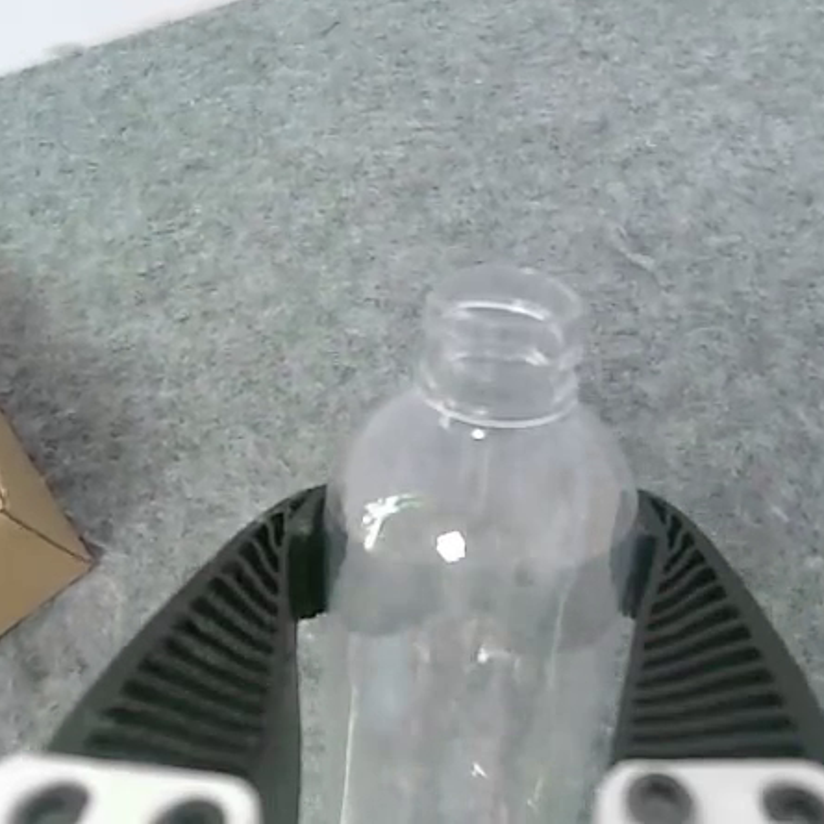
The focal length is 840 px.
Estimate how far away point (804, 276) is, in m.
0.27
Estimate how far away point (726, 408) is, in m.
0.26
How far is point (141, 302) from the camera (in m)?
0.31
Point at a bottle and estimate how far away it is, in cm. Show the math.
Pixel: (439, 630)
Edge pixels: (328, 545), (626, 545)
Apparent span = 626 − 328 = 298 px
Physical span ≈ 4.5 cm
Distance = focal length × physical span ÷ apparent span = 840 × 4.5 ÷ 298 = 12.7 cm
